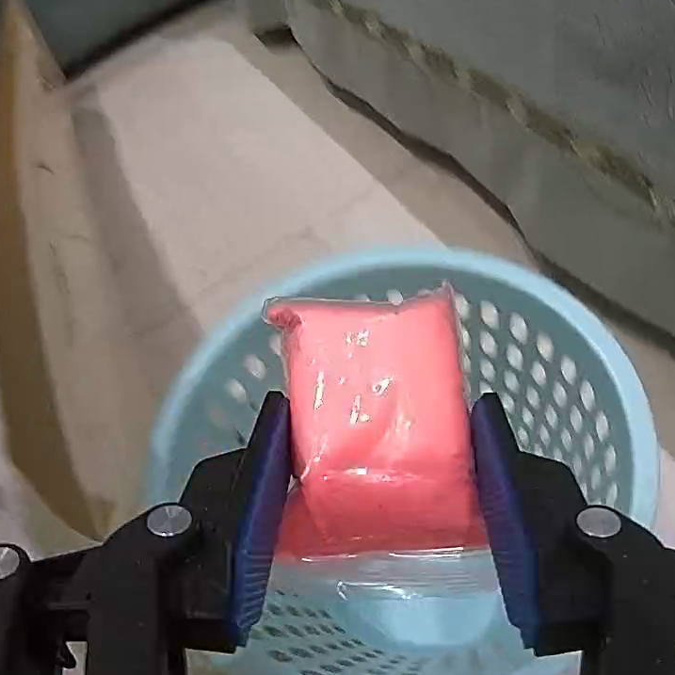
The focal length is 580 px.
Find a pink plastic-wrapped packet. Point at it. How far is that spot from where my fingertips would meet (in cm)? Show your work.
Where the fingertips would meet: at (390, 433), depth ~ 12.9 cm
Pink plastic-wrapped packet: at (379, 419), depth ~ 11.7 cm
Forward = object depth - fingertip depth = 11.7 - 12.9 = -1.2 cm
Right of the fingertips ~ -0.2 cm
Down from the fingertips ~ -0.7 cm
Distance = sqrt(forward**2 + right**2 + down**2) = sqrt((-1.2)**2 + (-0.2)**2 + (-0.7)**2) = 1.4 cm
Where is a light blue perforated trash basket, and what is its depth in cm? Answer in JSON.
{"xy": [343, 662], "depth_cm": 26.9}
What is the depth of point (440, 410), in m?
0.118
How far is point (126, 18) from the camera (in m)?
1.184
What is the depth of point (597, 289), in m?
0.571
